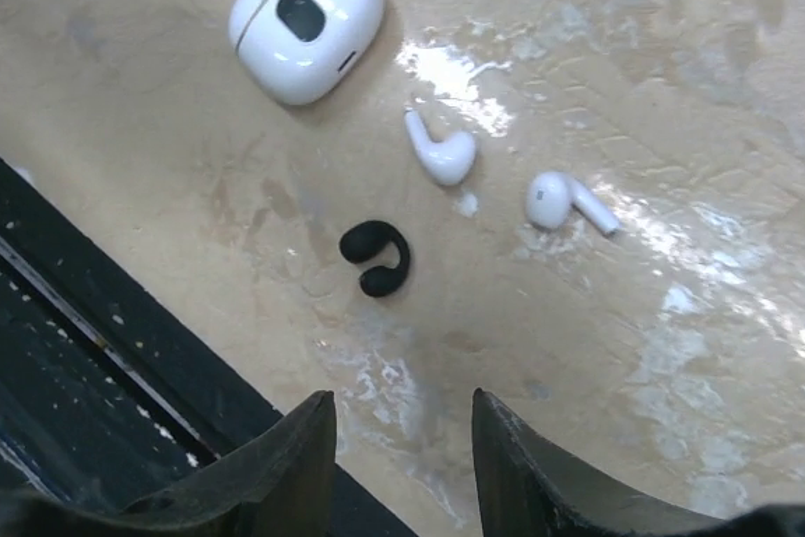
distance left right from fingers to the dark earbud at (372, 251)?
I'd say 1.1cm to the left.
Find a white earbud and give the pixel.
(440, 150)
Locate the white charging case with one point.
(305, 35)
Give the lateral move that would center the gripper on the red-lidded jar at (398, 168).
I can't answer that: there isn't a red-lidded jar in the photo.
